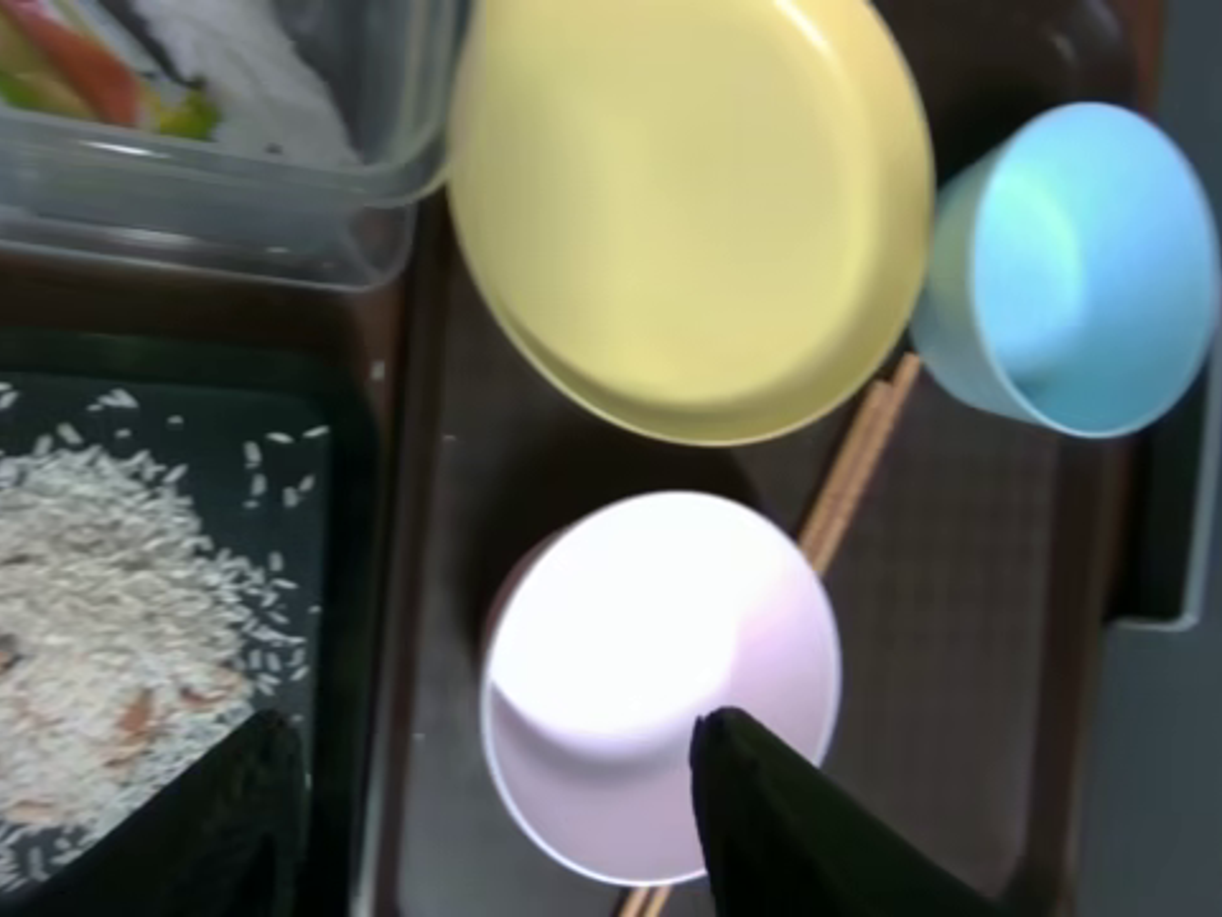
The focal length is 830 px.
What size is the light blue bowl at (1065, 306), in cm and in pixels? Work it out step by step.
Real span ≈ 11.5 cm
Edge pixels: (1042, 423), (1109, 106)
Span in pixels = √((1109 − 1042)² + (423 − 106)²) = 324 px
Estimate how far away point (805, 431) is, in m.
0.316
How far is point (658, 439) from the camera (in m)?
0.298
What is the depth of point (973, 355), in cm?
29.0
